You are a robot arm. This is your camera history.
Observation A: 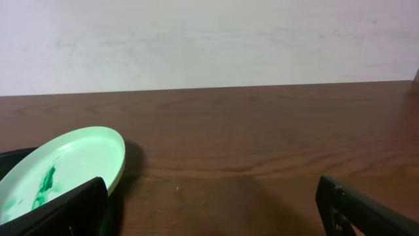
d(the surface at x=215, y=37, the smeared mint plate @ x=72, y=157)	42 centimeters
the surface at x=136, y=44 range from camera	56 centimeters
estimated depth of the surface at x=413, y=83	57 centimeters
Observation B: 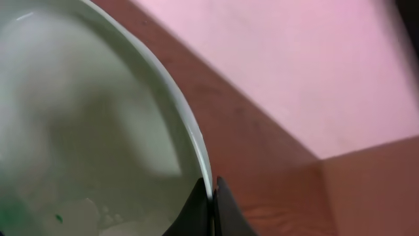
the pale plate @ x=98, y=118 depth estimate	11 centimeters
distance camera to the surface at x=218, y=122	51 centimeters
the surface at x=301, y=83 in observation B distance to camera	59 centimeters
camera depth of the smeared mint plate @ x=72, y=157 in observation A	35 centimeters
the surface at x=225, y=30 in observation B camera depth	49 centimeters
